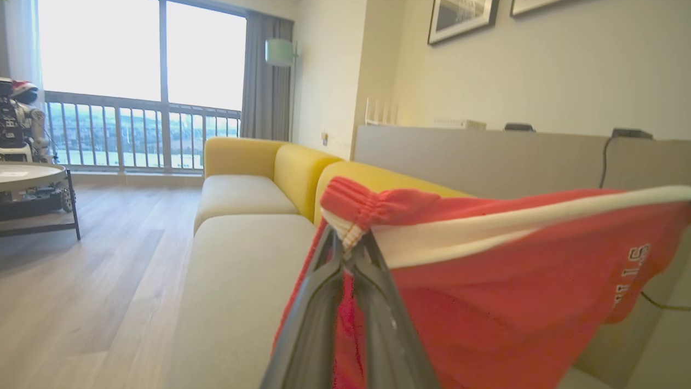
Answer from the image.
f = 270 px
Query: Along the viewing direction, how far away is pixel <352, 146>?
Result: 6 feet from the camera.
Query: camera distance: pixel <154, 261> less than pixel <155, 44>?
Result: Yes
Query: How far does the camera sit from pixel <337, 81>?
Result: Looks like 7 feet.
